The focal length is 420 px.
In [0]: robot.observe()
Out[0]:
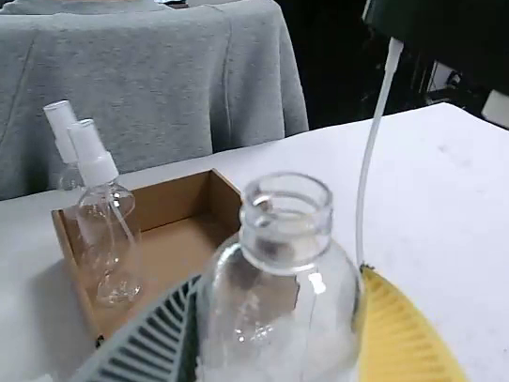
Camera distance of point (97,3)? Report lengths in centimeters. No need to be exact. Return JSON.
{"estimate_cm": 48}
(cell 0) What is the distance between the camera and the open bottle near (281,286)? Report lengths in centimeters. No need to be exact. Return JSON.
{"estimate_cm": 10}
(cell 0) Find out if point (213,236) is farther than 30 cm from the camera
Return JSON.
{"estimate": true}
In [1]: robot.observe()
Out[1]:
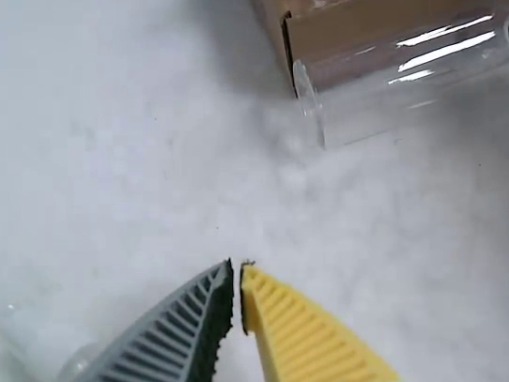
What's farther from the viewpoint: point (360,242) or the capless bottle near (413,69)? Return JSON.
{"estimate": "capless bottle near (413,69)"}
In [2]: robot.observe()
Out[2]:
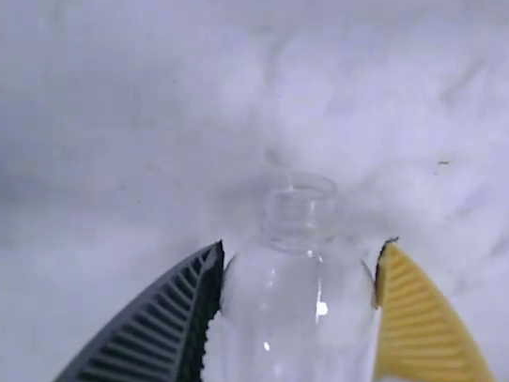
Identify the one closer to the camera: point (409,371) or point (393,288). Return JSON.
{"estimate": "point (409,371)"}
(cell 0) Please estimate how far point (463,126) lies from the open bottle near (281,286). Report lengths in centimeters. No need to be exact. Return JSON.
{"estimate_cm": 64}
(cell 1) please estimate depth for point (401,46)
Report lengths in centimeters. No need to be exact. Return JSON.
{"estimate_cm": 20}
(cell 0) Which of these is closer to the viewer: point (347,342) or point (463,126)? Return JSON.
{"estimate": "point (347,342)"}
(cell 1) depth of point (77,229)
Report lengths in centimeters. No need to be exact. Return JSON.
{"estimate_cm": 21}
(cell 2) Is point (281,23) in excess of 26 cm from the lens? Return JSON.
{"estimate": false}
